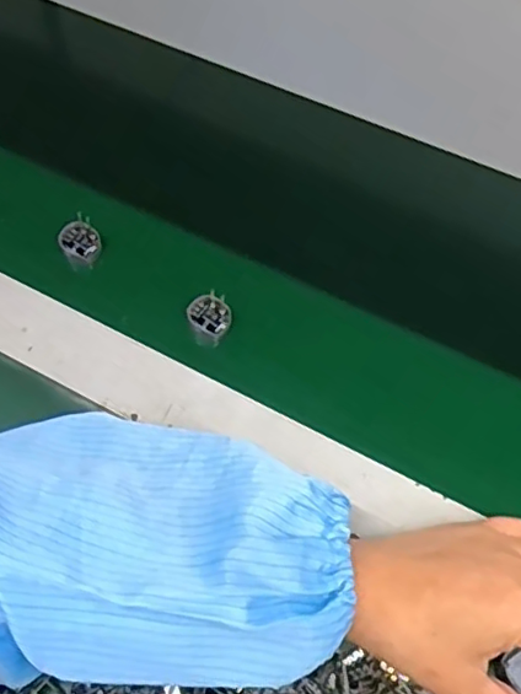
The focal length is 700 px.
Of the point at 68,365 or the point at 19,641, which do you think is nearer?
the point at 19,641

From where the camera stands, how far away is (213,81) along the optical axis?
624mm

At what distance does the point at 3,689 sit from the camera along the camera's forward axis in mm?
361

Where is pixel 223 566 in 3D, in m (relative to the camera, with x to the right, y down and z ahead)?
(-0.017, 0.099, 0.315)

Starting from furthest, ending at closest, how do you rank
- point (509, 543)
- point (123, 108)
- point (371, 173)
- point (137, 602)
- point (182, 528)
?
1. point (371, 173)
2. point (123, 108)
3. point (509, 543)
4. point (182, 528)
5. point (137, 602)

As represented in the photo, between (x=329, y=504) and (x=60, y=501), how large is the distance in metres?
0.133

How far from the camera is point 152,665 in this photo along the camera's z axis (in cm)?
32.0

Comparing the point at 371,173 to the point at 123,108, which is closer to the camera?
the point at 123,108

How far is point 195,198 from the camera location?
2.292 ft

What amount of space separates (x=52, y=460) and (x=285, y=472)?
0.122 metres

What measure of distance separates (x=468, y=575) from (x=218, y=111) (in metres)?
0.466

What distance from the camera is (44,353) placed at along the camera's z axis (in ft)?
1.469

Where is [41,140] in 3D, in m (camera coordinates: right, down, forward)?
(-0.160, -0.151, 0.504)

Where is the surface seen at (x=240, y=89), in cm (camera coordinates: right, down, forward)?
(-2.0, -23.8, 65.2)

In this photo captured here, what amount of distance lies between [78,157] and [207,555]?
354 mm

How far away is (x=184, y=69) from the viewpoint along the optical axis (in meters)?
0.589

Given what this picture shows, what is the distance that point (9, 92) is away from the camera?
17.35 inches

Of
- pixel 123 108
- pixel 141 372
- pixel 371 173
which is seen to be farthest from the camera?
pixel 371 173

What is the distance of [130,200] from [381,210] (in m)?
0.374

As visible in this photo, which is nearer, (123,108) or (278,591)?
(278,591)

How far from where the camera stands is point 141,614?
304 mm

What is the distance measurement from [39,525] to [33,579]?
2.8 cm

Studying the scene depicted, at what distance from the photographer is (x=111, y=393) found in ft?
1.441
